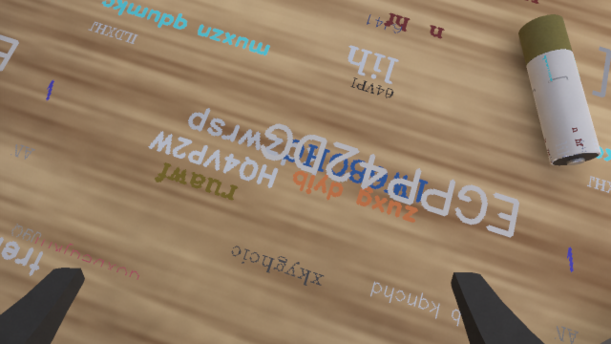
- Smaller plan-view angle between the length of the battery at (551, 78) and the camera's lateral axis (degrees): 86°
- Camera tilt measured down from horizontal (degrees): 74°
